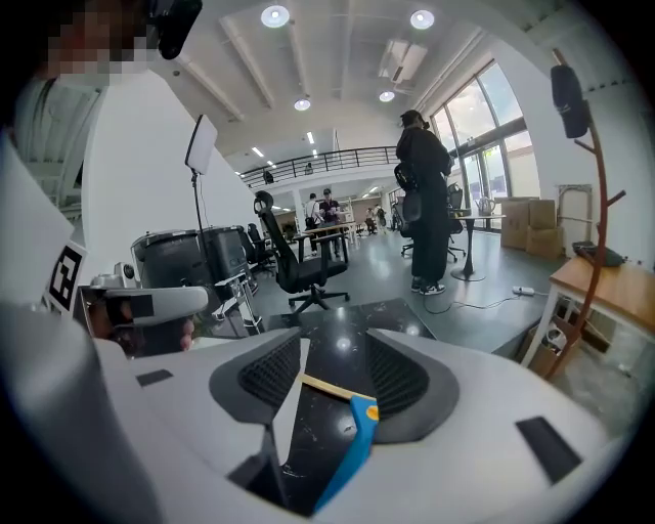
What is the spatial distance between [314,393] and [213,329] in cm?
46.2

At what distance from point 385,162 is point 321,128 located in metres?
2.964

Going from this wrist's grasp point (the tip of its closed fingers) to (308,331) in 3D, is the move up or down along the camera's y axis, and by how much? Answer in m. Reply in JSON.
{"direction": "down", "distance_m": 0.148}

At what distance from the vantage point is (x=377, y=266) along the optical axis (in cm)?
251.8

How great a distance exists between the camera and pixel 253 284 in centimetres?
223.0

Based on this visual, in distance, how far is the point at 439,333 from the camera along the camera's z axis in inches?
35.69

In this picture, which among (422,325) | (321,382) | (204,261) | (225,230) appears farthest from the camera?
(225,230)

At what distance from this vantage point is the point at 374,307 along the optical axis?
0.454 m

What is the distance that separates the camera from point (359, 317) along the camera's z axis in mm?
418

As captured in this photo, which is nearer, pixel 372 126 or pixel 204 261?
pixel 204 261

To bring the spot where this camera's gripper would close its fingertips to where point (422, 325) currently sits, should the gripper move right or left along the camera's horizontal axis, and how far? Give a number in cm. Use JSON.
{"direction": "right", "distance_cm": 23.2}

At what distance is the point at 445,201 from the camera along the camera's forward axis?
1101 mm

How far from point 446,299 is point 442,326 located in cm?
42.6

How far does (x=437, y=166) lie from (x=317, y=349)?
1487 mm

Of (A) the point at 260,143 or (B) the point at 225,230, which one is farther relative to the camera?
(A) the point at 260,143

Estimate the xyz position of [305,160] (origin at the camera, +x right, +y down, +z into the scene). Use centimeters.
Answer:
(-102.1, -405.2, 579.8)

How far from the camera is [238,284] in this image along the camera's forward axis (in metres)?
0.419

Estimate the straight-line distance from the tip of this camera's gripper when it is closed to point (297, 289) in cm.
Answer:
113.2

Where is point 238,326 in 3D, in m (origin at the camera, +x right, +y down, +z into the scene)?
(-0.310, 0.237, 0.459)

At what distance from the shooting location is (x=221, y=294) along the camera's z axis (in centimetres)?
149.8

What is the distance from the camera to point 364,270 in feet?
8.006

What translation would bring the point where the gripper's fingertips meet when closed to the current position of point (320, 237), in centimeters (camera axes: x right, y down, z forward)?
(-6.1, -19.8, 102.7)

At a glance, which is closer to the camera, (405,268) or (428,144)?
(428,144)

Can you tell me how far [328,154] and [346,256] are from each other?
4.840 metres

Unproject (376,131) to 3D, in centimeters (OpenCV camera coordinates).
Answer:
(193.5, -530.4, 533.0)

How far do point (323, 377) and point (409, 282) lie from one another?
179.3 centimetres

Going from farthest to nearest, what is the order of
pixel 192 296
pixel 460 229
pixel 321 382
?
pixel 460 229 → pixel 321 382 → pixel 192 296
